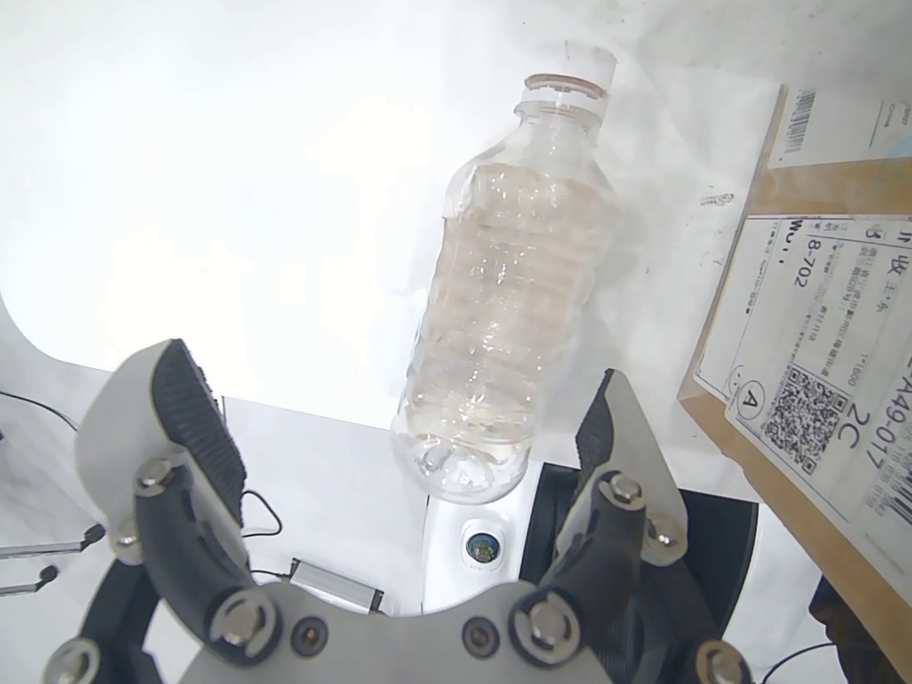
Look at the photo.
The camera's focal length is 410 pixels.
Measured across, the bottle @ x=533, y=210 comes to 6.0 centimetres.
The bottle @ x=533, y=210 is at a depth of 13.8 centimetres.
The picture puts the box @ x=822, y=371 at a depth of 11.5 centimetres.
